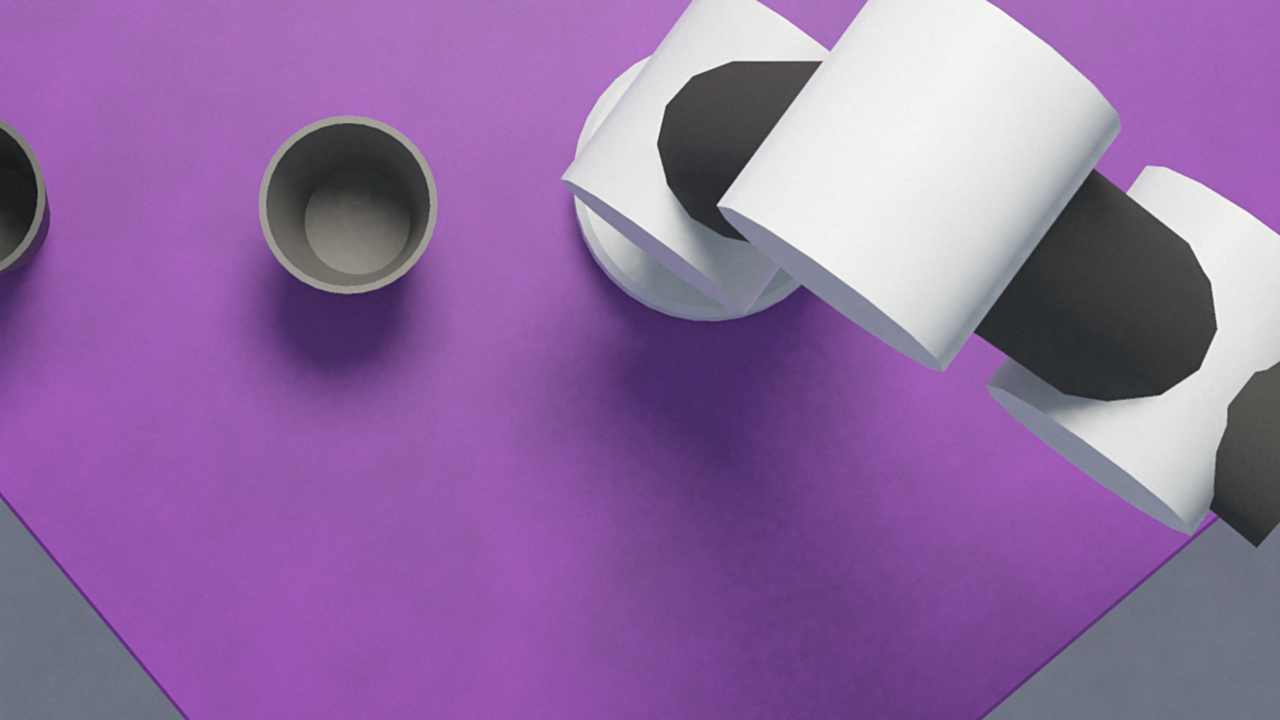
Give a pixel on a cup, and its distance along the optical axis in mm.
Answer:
(348, 204), 1735 mm

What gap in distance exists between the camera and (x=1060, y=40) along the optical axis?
175.1cm

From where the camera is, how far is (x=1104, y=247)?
1.320 meters

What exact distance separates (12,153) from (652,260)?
0.916ft

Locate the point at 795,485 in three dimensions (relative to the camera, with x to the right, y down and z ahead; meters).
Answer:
(0.069, 0.056, 1.738)

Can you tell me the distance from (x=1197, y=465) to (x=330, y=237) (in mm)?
488

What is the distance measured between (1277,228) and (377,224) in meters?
0.400

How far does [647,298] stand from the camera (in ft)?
5.603

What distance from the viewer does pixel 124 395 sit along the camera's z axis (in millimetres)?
1732

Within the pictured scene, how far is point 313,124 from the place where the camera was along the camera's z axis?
165.0 centimetres

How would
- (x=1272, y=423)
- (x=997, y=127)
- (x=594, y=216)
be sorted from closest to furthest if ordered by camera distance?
(x=997, y=127) → (x=1272, y=423) → (x=594, y=216)

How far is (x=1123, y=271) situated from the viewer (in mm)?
1332

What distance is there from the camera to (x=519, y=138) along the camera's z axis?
174.2cm

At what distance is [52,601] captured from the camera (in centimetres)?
262.4

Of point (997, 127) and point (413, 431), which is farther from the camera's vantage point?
point (413, 431)

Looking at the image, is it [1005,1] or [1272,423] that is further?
[1005,1]

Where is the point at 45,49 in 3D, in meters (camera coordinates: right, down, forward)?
(-0.263, -0.138, 1.739)

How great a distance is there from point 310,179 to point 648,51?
16.2 centimetres
